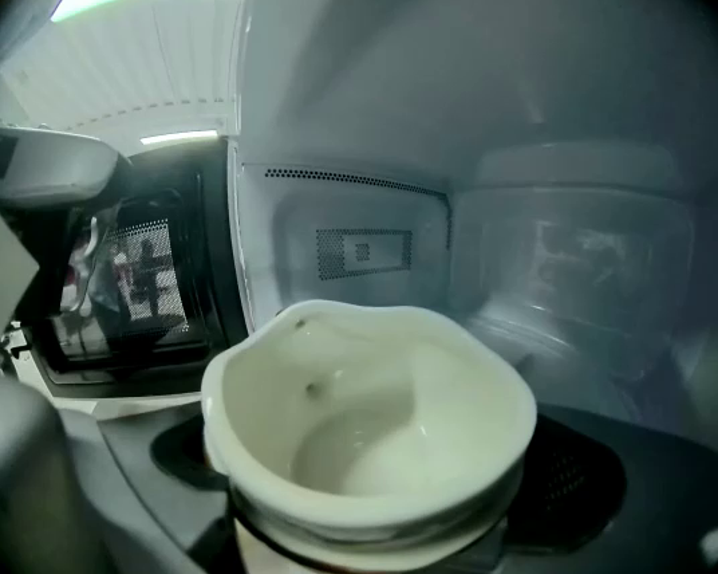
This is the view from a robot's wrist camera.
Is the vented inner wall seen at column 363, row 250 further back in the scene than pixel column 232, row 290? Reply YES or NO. YES
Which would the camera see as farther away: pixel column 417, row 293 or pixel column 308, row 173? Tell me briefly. Pixel column 417, row 293 is further away.
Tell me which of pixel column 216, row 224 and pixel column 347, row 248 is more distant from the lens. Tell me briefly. Looks like pixel column 347, row 248.
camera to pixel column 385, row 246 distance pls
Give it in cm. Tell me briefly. Somewhere near 25.4 cm.
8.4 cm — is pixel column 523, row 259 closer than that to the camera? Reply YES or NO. NO
